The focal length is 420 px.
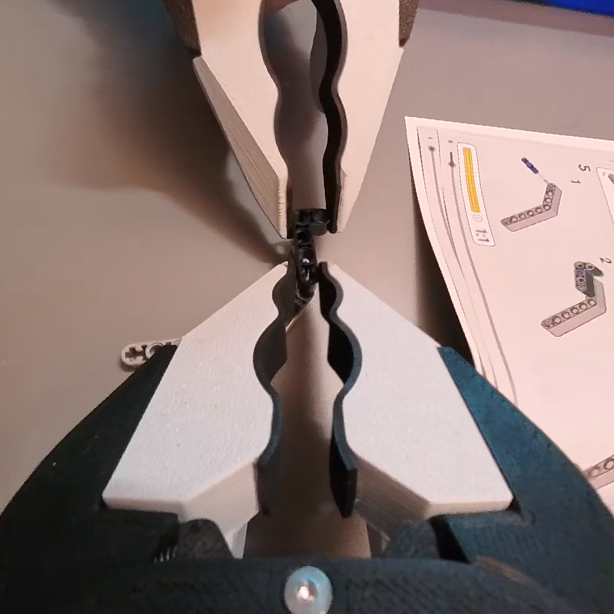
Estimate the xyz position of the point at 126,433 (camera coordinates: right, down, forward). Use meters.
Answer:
(-0.032, 0.022, 0.074)

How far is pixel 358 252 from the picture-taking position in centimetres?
18.1

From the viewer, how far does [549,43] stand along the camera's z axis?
0.25m

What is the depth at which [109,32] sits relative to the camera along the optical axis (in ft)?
0.64

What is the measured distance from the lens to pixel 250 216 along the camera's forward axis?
0.18 metres

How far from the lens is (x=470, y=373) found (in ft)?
0.29

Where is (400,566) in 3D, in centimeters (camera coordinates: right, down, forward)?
(1.2, 3.2, 5.2)

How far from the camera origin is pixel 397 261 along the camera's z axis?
182mm

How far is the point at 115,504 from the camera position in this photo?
0.06 meters

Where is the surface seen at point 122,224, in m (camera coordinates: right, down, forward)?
(-0.074, -0.034, 0.166)

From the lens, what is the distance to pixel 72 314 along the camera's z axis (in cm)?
15.2

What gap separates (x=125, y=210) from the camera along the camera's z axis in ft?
0.55
